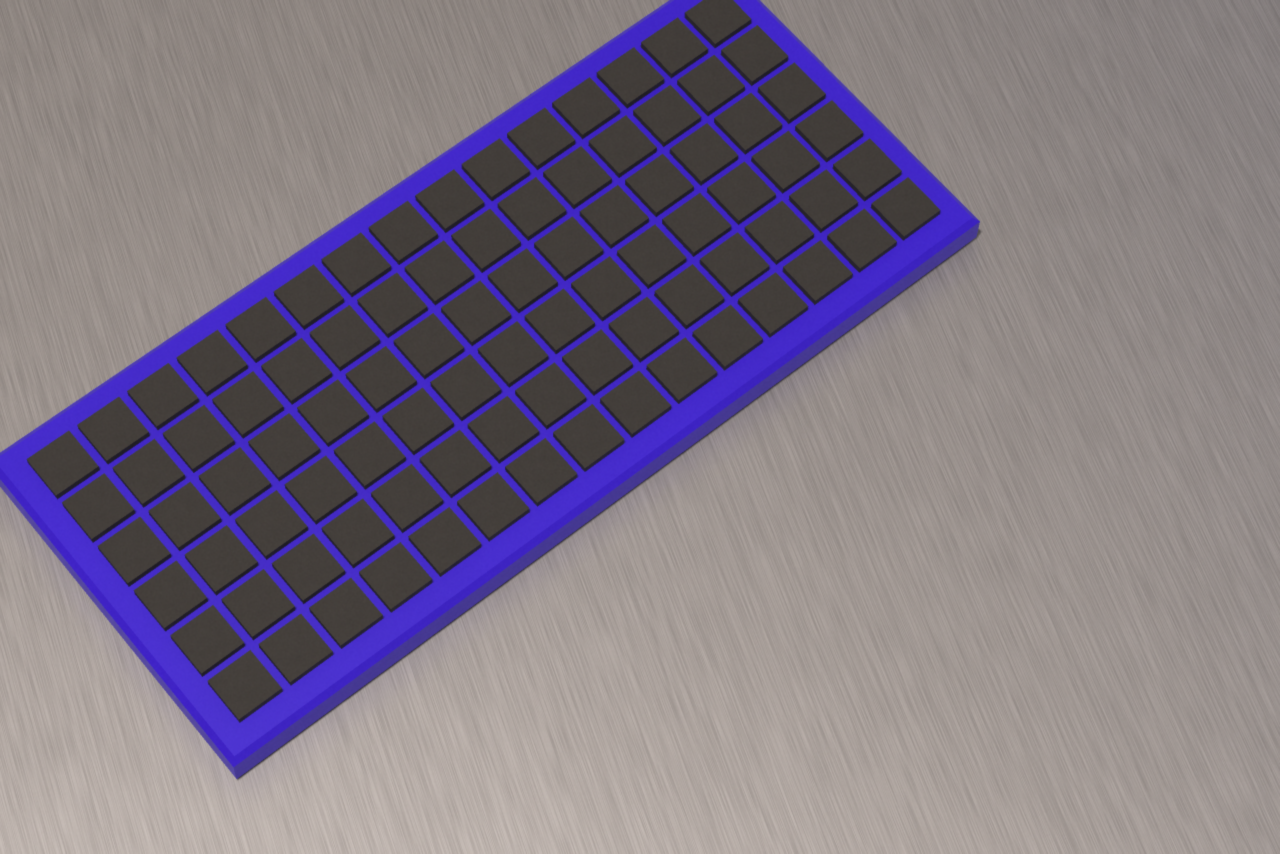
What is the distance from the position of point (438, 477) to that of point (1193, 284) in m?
0.258

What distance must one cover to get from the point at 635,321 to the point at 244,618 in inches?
6.21

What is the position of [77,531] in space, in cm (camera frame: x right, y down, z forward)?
(-17.3, 3.2, 97.5)

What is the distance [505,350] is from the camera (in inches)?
39.52

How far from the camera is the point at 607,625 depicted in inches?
38.61

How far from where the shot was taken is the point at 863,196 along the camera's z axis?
103.3cm

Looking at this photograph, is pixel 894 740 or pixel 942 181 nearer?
pixel 894 740

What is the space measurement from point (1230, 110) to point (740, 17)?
0.169 m

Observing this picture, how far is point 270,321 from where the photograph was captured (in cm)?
100.6

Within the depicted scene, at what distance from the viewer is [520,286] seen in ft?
3.328

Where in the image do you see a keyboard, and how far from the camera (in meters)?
[476, 365], 1.001 meters

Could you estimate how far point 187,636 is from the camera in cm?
95.7

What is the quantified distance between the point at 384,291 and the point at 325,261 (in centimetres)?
2.2

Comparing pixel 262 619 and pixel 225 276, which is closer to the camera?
pixel 262 619

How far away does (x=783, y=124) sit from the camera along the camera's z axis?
1.047 m

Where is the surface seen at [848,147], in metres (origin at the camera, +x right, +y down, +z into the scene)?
(0.069, -0.092, 1.044)

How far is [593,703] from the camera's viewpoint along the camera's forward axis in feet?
3.179
